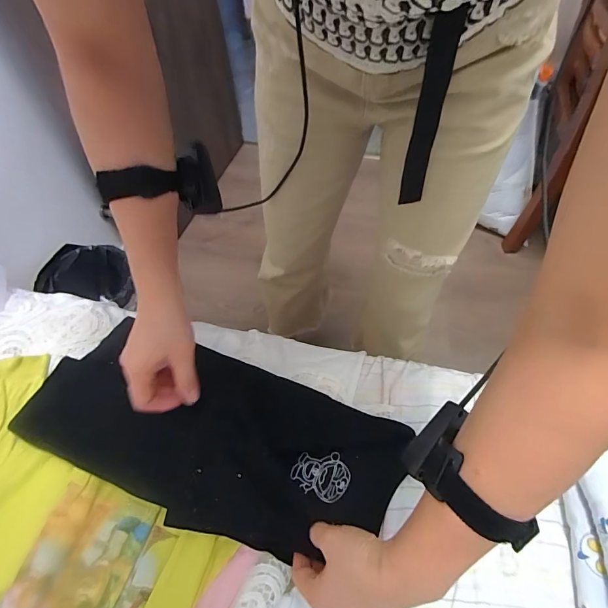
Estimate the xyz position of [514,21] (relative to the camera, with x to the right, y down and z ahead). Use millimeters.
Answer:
(206, -275, 352)

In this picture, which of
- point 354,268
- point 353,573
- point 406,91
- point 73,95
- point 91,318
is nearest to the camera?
point 353,573

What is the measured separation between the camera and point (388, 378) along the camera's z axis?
496 mm

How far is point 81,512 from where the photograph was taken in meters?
0.380

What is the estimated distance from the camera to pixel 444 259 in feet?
1.736

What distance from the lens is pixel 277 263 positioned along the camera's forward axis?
734mm

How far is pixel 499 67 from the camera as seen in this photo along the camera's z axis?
0.383 metres

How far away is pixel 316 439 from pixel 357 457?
0.051 metres

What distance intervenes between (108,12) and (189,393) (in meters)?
0.328

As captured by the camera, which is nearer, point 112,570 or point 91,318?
point 112,570

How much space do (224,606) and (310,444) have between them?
0.530ft

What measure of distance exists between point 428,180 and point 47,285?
0.940 m

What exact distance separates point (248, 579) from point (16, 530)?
255 mm

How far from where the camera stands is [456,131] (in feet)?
1.358

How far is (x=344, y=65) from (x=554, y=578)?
574 mm

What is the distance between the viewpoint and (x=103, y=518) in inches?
15.15

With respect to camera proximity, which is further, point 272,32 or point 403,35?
point 272,32

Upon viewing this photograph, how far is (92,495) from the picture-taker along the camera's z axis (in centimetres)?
39.0

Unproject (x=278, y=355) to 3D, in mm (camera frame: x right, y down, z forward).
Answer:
(-33, 72, 516)

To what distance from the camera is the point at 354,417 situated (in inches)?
17.29

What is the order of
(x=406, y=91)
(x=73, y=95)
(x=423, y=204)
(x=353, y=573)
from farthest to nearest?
1. (x=423, y=204)
2. (x=406, y=91)
3. (x=73, y=95)
4. (x=353, y=573)

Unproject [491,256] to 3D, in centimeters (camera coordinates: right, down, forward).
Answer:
(67.0, -16.9, 128.4)

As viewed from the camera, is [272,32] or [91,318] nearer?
[272,32]
